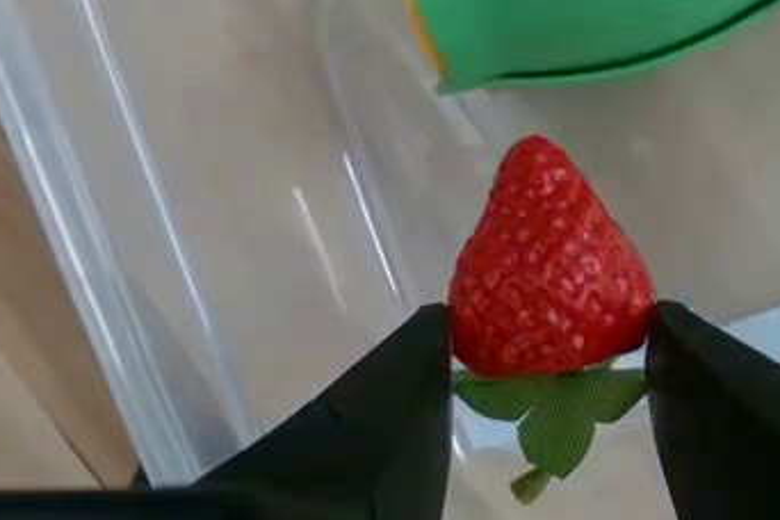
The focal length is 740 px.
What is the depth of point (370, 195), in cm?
16.7
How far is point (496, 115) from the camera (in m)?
0.160
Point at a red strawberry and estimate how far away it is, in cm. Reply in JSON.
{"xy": [553, 302], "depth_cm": 9.8}
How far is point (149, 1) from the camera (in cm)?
16.9
